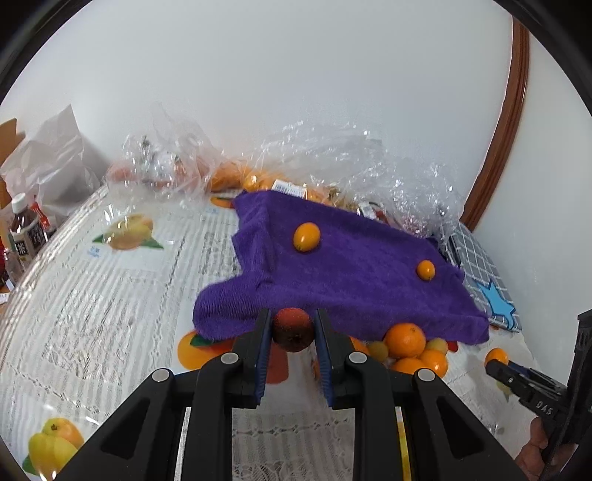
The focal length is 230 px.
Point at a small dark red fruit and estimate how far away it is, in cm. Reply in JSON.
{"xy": [292, 329], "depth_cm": 10.9}
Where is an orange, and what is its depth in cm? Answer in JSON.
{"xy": [403, 339], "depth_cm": 17.5}
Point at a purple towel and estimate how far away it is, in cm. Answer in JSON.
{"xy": [360, 274], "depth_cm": 28.6}
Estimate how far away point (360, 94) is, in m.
0.392
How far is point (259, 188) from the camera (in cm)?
37.8
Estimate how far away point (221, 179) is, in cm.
34.4
